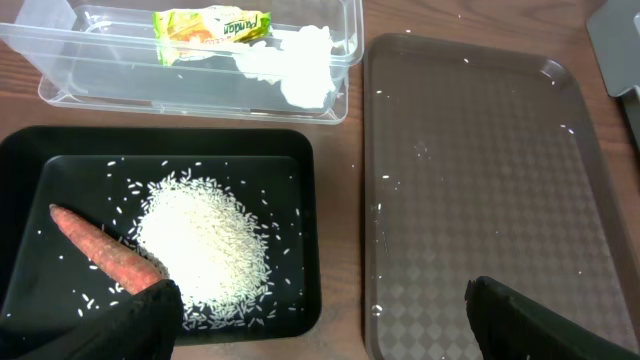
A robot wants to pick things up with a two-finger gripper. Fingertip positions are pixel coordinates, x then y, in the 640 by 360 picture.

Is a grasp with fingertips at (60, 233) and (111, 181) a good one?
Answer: No

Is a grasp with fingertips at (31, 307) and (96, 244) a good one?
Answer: No

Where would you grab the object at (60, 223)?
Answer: [[80, 267], [120, 226]]

